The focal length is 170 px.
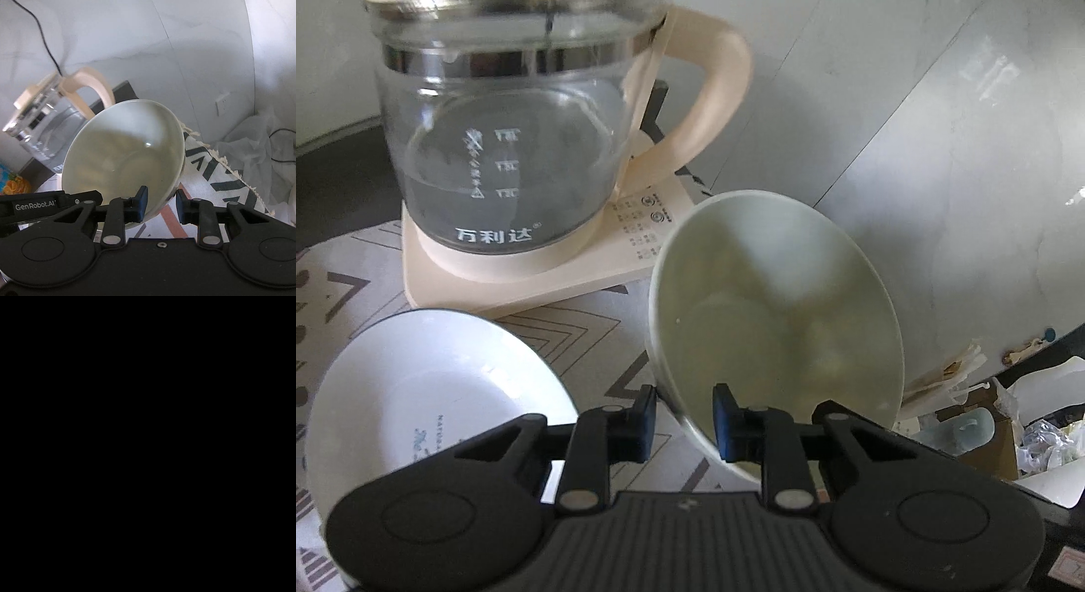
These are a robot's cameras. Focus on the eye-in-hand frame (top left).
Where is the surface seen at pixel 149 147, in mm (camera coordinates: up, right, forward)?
(1, 1, 208)

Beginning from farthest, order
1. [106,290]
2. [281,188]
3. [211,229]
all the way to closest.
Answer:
[281,188] → [211,229] → [106,290]

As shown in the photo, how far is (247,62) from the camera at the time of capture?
58.0 centimetres

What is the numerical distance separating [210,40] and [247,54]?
0.23 m

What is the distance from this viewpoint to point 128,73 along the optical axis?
1.448 feet

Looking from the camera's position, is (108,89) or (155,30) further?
(155,30)

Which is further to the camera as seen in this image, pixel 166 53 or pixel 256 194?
pixel 166 53

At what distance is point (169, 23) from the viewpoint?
1.271 ft

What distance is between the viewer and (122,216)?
76mm

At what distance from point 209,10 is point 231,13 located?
0.364ft

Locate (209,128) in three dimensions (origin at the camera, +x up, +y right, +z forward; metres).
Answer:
(0.088, 0.277, 0.733)

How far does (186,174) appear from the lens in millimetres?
254

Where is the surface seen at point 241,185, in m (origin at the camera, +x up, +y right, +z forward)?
(-0.050, 0.126, 0.203)

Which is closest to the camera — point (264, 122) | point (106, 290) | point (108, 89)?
point (106, 290)

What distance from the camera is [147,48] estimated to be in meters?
0.42

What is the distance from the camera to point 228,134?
0.81 meters

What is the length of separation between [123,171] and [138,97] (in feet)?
1.12

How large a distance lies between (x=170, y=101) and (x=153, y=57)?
16.9 centimetres

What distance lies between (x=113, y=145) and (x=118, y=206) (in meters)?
0.14

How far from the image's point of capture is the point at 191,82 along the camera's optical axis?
547 millimetres

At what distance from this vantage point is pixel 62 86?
244 millimetres

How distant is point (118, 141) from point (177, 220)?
0.13 meters

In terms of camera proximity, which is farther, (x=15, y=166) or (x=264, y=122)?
(x=264, y=122)
